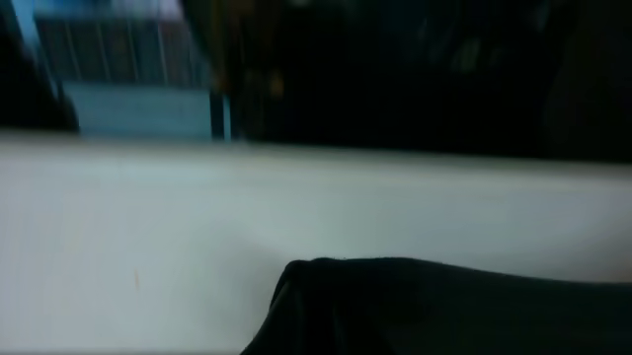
So how far away from us is point (597, 155) in this picture, in mm? A rough figure will do. Number only. Answer: 477
Point (24, 160) or point (544, 226), which one's closer? Answer: point (24, 160)
Of the two, point (178, 325) and point (169, 205), which one is farther back? Answer: point (178, 325)
From this vantage point, how far off is point (111, 154), in mm? A rough figure will do. Number only. Answer: 397
Based on this photo, what's the distance between point (544, 226) and point (111, 154), in mm? A rough figure will do. Number only. Answer: 612
Is distance camera to point (84, 253) smaller than 1000 mm? (Y/N) Answer: Y
